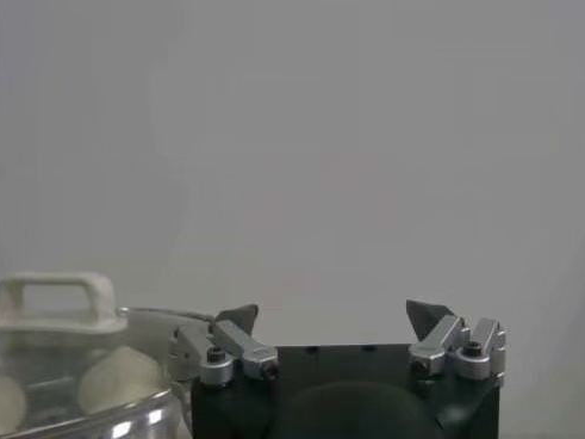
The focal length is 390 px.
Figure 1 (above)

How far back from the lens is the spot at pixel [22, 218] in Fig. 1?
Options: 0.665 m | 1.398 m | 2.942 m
0.665 m
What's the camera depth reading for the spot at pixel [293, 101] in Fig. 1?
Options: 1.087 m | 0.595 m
0.595 m
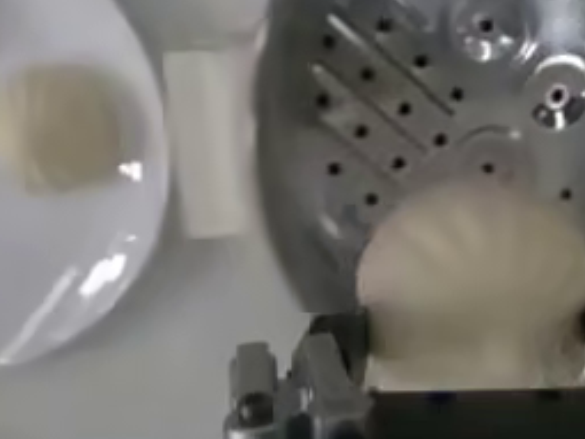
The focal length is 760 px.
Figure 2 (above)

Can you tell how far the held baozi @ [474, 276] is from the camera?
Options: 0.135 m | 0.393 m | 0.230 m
0.230 m
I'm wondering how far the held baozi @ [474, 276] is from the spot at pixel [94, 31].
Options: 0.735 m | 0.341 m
0.341 m
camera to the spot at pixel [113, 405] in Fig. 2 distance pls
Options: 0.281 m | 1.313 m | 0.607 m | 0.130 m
0.607 m
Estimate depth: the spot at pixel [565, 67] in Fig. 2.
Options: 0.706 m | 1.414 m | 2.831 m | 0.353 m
0.353 m
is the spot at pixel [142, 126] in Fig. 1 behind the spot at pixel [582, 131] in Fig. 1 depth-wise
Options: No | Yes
Yes
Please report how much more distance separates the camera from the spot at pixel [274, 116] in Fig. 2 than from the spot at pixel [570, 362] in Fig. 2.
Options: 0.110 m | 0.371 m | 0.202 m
0.110 m
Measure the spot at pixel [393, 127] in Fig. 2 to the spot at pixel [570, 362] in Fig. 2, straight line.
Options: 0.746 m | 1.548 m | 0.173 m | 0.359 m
0.173 m
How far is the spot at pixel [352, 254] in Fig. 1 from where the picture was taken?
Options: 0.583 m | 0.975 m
0.583 m
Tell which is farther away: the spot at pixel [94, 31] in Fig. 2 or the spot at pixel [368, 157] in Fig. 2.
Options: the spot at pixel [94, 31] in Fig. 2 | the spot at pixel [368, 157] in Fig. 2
the spot at pixel [94, 31] in Fig. 2
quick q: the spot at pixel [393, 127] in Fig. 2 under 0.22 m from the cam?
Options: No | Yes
No
